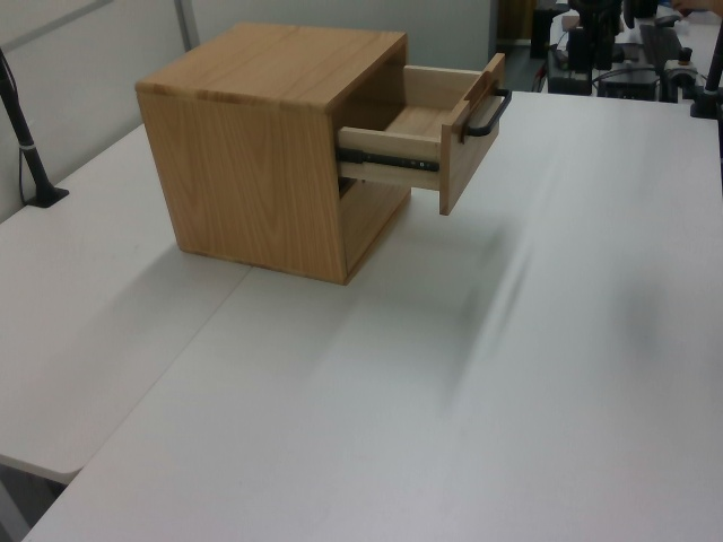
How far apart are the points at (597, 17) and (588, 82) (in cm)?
8.8
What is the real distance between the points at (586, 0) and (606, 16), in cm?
6.2
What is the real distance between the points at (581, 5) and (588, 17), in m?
0.019
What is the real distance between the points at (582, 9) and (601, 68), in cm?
14.1
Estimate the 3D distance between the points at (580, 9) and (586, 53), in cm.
6.2
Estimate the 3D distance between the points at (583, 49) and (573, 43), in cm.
1.6
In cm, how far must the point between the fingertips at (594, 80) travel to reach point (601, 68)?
4.3
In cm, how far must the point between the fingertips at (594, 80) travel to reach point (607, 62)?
4.5
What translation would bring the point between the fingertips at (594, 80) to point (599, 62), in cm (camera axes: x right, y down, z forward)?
1.5, -3.4, 2.5
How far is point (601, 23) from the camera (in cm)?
96.0
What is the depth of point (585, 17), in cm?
94.6
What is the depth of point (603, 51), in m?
1.041
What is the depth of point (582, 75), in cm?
97.6
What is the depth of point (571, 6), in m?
0.957
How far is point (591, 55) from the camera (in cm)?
96.4
